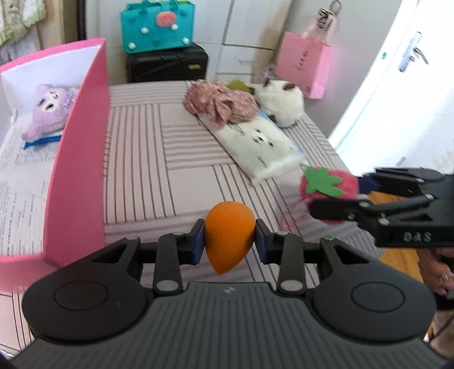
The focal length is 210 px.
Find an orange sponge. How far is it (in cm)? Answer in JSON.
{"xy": [230, 222], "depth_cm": 13.9}
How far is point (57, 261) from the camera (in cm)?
6.7
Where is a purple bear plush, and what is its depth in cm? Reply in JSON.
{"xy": [57, 98], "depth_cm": 19.6}
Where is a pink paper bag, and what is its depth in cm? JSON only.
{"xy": [305, 56], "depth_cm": 82.5}
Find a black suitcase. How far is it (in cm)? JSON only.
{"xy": [185, 63], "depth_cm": 78.8}
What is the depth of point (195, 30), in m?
0.867
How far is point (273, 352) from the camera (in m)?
0.033
